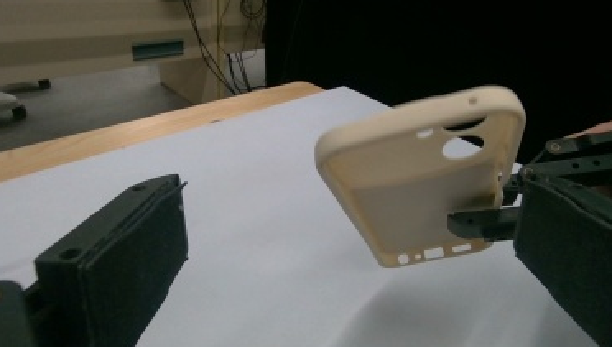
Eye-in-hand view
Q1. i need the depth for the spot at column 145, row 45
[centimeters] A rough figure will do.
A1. 141 cm

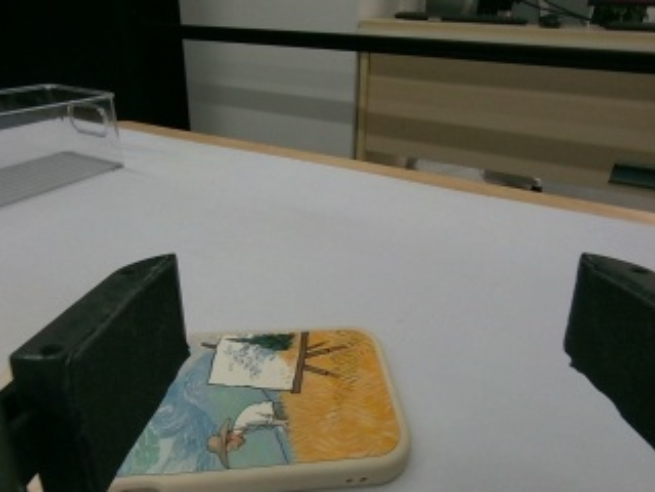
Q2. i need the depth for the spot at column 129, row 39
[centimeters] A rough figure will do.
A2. 138 cm

